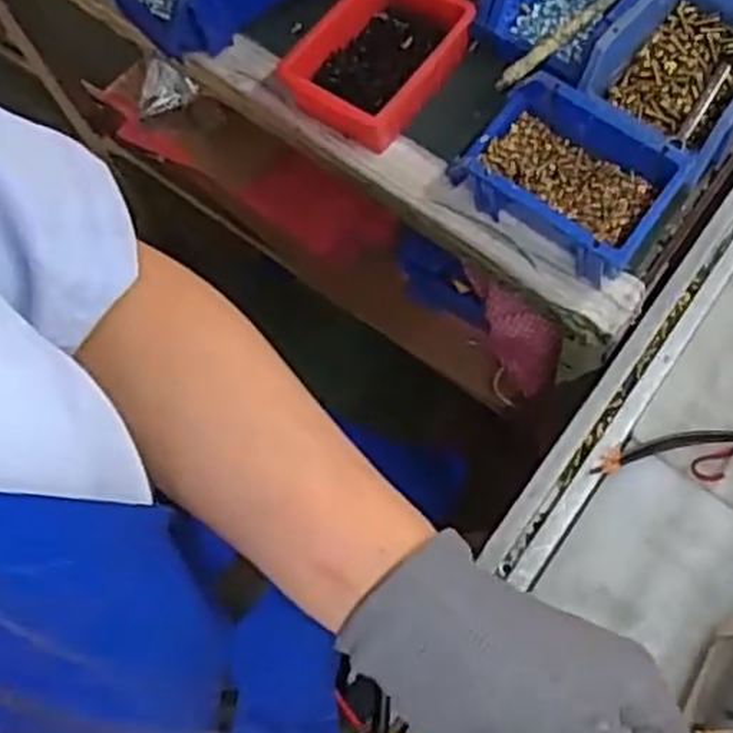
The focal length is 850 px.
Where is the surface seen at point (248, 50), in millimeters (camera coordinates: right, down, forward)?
(-94, -266, 719)

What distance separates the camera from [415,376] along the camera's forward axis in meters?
1.057

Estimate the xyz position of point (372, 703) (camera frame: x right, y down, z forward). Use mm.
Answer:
(11, 209, 586)

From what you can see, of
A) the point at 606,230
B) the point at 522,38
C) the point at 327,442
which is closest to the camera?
the point at 327,442

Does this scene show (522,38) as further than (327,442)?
Yes

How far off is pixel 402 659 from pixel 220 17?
0.541 metres

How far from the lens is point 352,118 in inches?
25.08

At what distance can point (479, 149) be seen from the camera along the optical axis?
0.630 metres

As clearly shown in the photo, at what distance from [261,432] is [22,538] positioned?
0.343 ft

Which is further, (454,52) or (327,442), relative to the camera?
(454,52)

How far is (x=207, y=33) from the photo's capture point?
0.697 meters

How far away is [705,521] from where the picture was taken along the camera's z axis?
1.923ft

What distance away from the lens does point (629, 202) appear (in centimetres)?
60.0

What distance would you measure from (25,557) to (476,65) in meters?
0.543

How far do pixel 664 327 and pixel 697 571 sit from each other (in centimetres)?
18.1

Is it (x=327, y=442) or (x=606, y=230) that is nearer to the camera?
(x=327, y=442)

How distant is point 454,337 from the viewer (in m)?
1.007

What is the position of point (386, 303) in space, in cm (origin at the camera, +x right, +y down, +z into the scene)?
(3.1, -8.2, 106.4)

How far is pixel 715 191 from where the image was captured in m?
0.640

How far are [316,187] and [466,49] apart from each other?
422mm

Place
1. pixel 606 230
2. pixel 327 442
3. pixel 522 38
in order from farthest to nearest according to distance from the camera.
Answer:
pixel 522 38 → pixel 606 230 → pixel 327 442

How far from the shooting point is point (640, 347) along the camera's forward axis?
0.635 meters

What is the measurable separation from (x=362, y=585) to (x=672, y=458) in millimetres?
350
